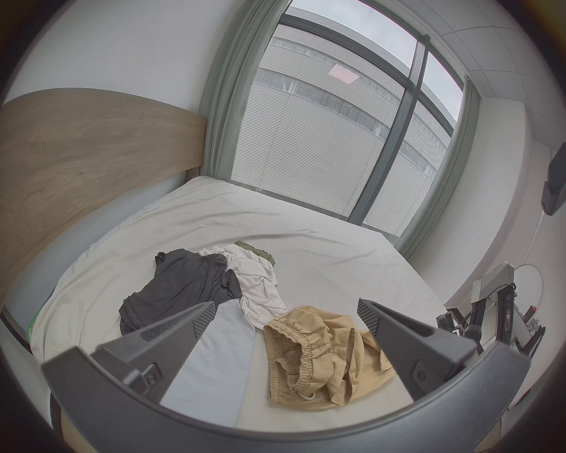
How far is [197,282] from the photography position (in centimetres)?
36.6

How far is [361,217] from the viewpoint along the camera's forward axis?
1.500m

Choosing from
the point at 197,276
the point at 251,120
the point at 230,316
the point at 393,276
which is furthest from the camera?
the point at 251,120

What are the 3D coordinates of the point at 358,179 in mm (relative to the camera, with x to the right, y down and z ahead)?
(780, -483, 1439)

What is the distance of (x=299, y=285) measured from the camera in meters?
0.540

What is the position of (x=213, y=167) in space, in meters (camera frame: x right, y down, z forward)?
(-0.573, -0.490, 1.162)

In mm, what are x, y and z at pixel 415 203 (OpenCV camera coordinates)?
(1588, -270, 1451)

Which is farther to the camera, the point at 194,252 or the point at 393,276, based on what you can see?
the point at 393,276

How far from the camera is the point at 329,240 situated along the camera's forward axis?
946mm

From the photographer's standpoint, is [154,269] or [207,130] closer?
[154,269]

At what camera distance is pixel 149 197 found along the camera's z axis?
63.7 cm

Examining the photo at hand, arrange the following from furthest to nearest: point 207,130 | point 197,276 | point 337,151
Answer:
point 337,151, point 207,130, point 197,276

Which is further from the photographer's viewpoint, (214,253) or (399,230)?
(399,230)

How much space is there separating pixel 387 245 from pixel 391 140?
3.439ft

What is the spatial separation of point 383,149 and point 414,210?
2.774 ft

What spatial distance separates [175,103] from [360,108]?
4.899ft

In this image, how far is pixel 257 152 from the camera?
124.8 cm

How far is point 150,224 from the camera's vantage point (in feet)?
1.634

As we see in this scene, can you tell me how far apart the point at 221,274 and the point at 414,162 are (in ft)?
6.462

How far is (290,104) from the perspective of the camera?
1.083m

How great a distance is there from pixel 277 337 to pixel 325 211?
4.548 feet

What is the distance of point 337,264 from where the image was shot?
742 millimetres

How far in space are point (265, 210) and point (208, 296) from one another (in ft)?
2.352
